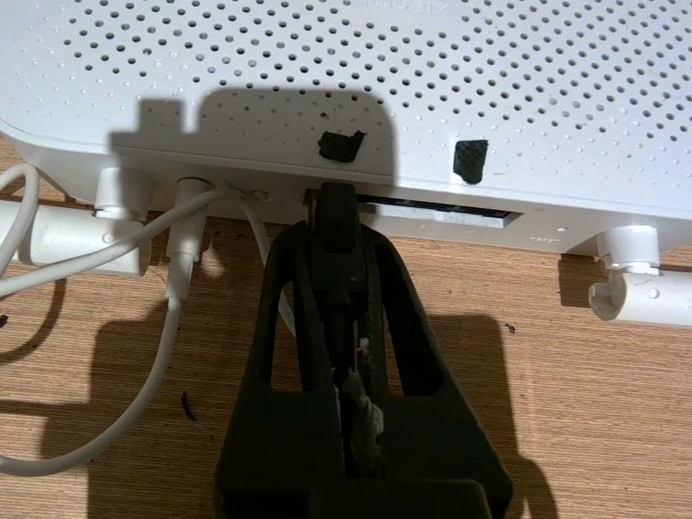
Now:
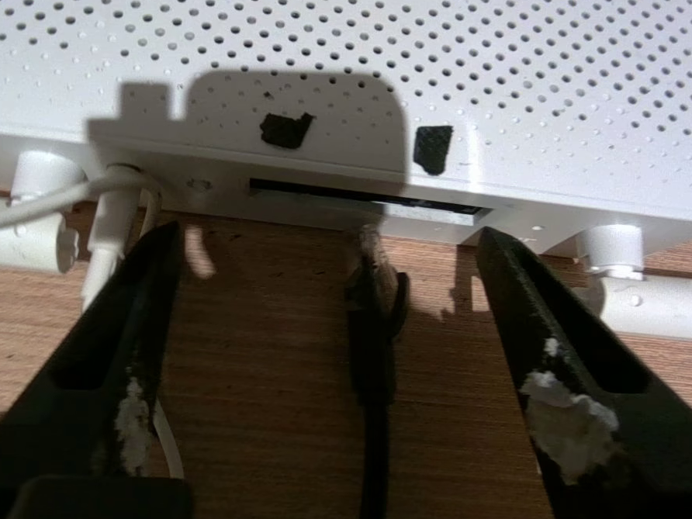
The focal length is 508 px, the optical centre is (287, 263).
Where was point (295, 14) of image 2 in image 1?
[344, 42]
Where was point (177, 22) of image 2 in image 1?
[240, 51]
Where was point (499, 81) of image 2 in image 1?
[527, 98]
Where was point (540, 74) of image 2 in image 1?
[563, 92]
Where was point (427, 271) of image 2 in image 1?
[460, 269]
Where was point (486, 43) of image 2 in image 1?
[514, 65]
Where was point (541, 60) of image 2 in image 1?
[564, 79]
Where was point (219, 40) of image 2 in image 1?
[278, 66]
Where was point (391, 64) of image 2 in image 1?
[431, 85]
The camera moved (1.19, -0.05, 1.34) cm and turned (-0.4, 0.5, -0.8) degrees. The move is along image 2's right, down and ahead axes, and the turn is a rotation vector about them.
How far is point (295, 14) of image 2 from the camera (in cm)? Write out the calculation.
Match in image 1: (344, 42)
Lens distortion: small
Without the rotation = (344, 42) rotated by (0.4, -0.5, 0.8) degrees = (343, 39)
Parallax in x = 343 - 295 = 48 px
Pixels from centre = 343 - 287 = 56 px
Depth = (focal length × move right - pixels from centre × move ahead) / parallax = (508 × 1.19 - 56 × 1.34) / 48 = (604.52 - 75.04) / 48 = 529.48 / 48 = 11.0 cm
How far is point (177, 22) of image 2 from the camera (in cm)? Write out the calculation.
Match in image 1: (240, 51)
Lens distortion: small
Without the rotation = (240, 51) rotated by (0.4, -0.5, 0.8) degrees = (238, 46)
Parallax in x = 238 - 177 = 61 px
Pixels from centre = 238 - 287 = -49 px
Depth = (focal length × move right - pixels from centre × move ahead) / parallax = (508 × 1.19 - (-49) × 1.34) / 61 = (604.52 - (-65.66)) / 61 = 670.18 / 61 = 11.0 cm
